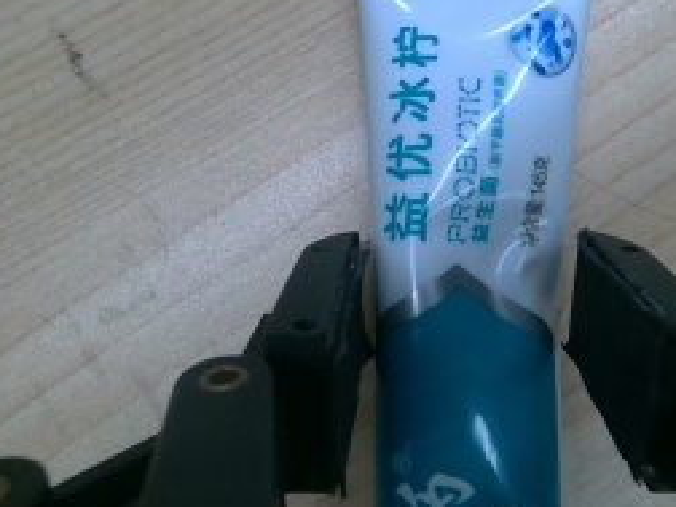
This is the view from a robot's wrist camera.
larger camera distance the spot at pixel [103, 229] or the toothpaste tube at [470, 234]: the spot at pixel [103, 229]
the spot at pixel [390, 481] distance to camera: 83 millimetres
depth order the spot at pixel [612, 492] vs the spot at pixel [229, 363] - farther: the spot at pixel [612, 492]
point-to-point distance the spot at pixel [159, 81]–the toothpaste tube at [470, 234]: 72 millimetres
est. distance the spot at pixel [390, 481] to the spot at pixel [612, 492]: 57 millimetres
